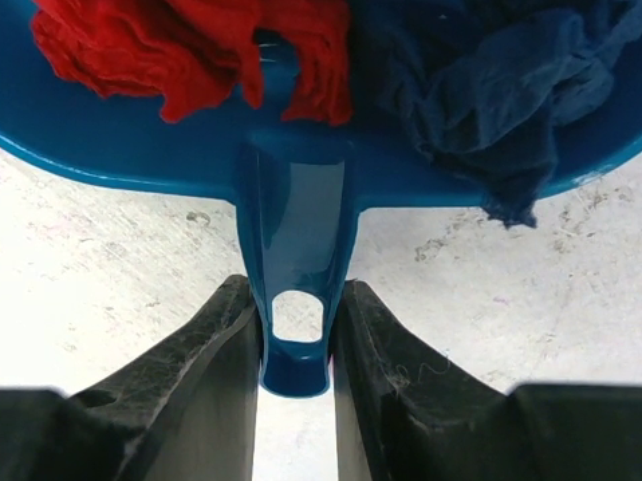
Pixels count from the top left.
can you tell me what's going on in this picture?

a black gripper is at the handle of a blue dustpan-like scoop, which has a hole in its handle. a red cloth and a dark blue cloth are bunched up in it. below is a pale surface with scuffs and marks on it.

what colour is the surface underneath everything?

it's white or off-white, with some darker scuffs.

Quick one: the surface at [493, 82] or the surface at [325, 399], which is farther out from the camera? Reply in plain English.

Between the surface at [325, 399] and the surface at [493, 82], the greater distance from the camera belongs to the surface at [325, 399].

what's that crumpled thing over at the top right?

it's a dark blue piece of cloth.

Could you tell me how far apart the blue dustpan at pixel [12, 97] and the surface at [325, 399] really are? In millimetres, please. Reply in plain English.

Between the blue dustpan at pixel [12, 97] and the surface at [325, 399], the distance is 178mm.

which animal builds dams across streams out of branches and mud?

beavers build dams like that.

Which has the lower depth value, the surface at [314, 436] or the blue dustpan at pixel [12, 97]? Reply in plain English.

Out of the surface at [314, 436] and the blue dustpan at pixel [12, 97], closest to the camera is the blue dustpan at pixel [12, 97].

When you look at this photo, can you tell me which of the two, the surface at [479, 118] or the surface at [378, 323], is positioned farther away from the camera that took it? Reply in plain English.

Comparing the surface at [378, 323] and the surface at [479, 118], the more distant object is the surface at [378, 323].

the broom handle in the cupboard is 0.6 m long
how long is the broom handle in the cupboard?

the broom handle is 0.6 m long.

